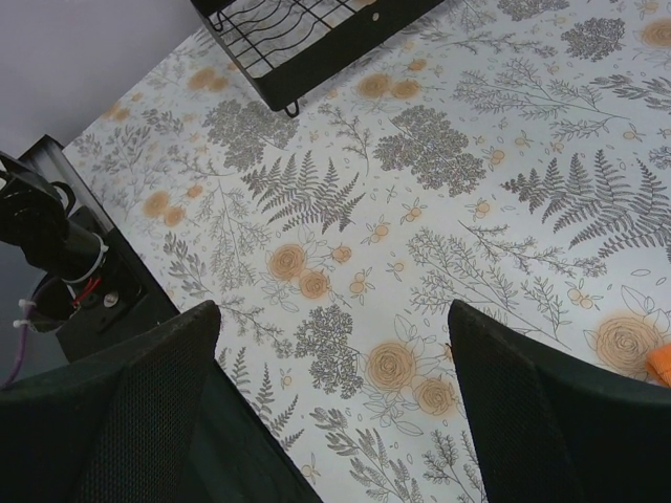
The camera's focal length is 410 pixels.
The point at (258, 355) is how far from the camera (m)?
approximately 0.375 meters

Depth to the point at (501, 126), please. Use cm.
approximately 40.2 centimeters

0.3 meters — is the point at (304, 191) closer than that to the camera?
no

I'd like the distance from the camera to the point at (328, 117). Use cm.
approximately 48.3 centimeters

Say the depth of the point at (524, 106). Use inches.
approximately 15.9 inches

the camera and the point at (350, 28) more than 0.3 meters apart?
yes

